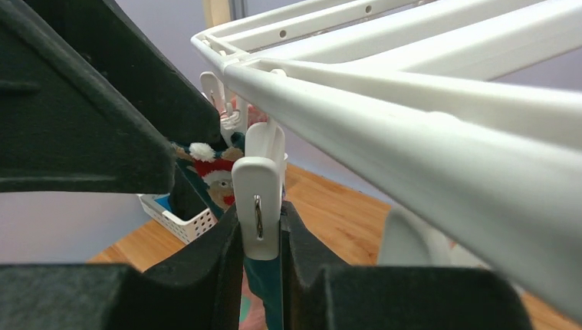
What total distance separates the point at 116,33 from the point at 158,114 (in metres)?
0.035

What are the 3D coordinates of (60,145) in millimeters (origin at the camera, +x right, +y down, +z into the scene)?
(-54, -5, 75)

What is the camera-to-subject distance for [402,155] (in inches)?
2.29

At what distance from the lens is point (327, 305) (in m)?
0.033

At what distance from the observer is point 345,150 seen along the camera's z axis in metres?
0.071

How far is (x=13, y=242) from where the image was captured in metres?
0.540

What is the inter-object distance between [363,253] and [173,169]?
58.5 cm

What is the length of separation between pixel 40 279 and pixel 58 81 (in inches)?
2.21

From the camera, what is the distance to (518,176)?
0.044m

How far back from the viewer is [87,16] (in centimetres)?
12.5

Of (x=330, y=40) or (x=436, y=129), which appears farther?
(x=330, y=40)

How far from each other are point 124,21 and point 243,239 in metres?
0.097

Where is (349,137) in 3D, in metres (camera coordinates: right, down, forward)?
(0.012, -0.006, 0.069)

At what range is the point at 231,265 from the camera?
9.1 centimetres

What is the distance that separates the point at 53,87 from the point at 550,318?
671 millimetres

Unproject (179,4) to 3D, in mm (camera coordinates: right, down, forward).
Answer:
(-224, -319, 647)

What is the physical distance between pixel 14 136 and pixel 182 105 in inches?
2.64

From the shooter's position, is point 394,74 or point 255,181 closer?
point 394,74

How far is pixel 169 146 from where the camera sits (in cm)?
8.0

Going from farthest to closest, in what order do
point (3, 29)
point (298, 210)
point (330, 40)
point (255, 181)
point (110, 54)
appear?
point (298, 210)
point (330, 40)
point (110, 54)
point (255, 181)
point (3, 29)

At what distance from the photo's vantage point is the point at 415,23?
16.1 centimetres

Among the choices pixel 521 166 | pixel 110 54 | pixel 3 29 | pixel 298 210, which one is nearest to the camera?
pixel 521 166

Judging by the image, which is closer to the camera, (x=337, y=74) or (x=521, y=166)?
(x=521, y=166)
